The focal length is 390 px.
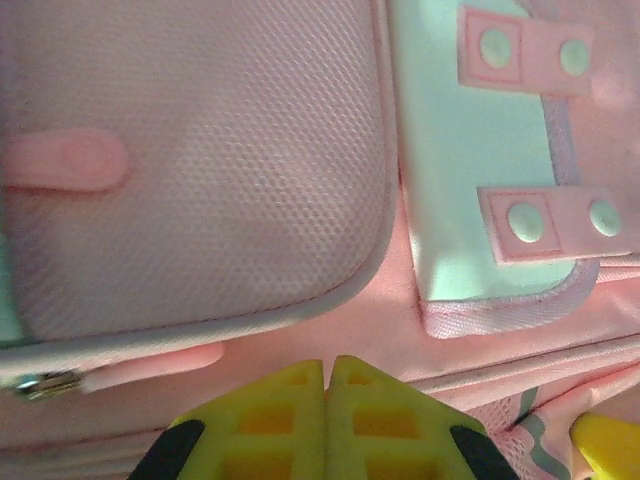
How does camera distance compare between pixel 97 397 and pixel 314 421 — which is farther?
pixel 97 397

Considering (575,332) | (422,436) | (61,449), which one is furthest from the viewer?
(575,332)

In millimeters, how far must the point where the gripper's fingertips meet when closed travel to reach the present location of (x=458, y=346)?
55

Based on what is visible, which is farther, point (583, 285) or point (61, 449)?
point (583, 285)

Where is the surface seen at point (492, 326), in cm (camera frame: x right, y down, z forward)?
(5.1, 2.6, 11.5)

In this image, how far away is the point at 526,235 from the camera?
11.6cm

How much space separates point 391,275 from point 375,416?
0.053m

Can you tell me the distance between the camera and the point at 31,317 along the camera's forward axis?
2.70 inches

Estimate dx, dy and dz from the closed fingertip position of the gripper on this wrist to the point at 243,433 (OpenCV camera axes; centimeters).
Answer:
(-1.4, -0.2, -2.8)

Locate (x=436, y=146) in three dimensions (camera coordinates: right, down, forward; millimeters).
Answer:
(33, -27, 111)

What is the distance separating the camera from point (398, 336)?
0.393ft

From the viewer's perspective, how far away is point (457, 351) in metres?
0.127

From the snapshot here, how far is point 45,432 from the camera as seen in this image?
0.288ft

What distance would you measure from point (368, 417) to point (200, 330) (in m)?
0.037

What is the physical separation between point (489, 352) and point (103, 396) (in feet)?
0.379

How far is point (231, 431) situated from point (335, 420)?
0.055ft

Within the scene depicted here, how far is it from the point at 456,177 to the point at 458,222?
0.013 meters

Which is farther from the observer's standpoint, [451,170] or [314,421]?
[451,170]

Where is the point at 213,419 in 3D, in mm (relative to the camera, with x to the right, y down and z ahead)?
(-18, 30, 64)

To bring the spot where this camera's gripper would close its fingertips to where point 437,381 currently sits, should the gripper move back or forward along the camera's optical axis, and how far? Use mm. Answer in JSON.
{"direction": "forward", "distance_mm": 30}

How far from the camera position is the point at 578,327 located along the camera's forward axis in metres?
0.143

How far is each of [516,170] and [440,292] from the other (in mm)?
46

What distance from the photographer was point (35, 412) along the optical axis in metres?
0.087

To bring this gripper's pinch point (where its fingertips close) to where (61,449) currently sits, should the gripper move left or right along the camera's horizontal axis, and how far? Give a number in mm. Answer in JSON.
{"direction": "left", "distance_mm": 61}

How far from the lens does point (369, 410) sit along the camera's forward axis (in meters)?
0.070

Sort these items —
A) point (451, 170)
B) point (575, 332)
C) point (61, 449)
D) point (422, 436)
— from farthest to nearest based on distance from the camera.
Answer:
point (575, 332)
point (451, 170)
point (61, 449)
point (422, 436)

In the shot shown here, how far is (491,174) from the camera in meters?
0.118
